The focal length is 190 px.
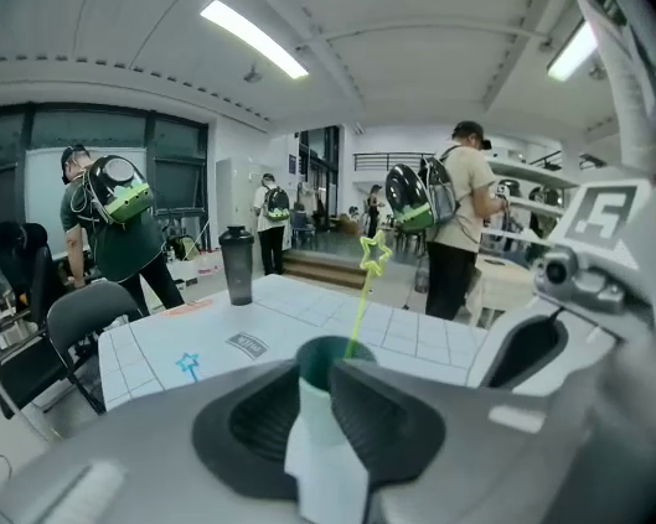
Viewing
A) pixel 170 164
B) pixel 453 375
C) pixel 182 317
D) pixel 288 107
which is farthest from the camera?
pixel 288 107

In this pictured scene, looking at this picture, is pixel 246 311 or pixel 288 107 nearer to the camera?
pixel 246 311

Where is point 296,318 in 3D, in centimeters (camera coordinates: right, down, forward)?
(-7.5, 14.1, 44.3)

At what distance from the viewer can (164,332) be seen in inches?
12.42

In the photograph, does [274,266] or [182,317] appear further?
[274,266]

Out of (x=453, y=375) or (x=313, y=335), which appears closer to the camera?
(x=453, y=375)

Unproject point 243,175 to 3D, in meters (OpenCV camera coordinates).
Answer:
(-1.281, -1.365, 2.585)

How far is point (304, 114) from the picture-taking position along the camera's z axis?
3.04 m

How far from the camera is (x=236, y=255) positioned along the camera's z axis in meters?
0.44

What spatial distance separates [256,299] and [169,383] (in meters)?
0.33

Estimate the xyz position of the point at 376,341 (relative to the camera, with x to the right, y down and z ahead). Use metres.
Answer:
(0.105, 0.169, 0.377)

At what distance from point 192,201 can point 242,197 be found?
3.078 ft

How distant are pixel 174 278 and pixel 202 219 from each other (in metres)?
1.23

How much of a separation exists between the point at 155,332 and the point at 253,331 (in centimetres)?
23.8

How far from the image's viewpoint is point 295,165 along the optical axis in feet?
14.60

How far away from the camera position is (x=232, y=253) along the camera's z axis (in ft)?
1.44

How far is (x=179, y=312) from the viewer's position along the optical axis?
40.2cm

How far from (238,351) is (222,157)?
3.38 meters

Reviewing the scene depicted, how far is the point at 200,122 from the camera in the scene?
2.29m

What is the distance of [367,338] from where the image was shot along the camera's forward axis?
15.12 inches

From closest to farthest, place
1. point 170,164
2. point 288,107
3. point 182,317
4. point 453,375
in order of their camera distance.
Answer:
point 453,375 → point 182,317 → point 170,164 → point 288,107

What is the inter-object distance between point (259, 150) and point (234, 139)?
634 mm

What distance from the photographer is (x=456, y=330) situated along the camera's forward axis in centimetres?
41.0
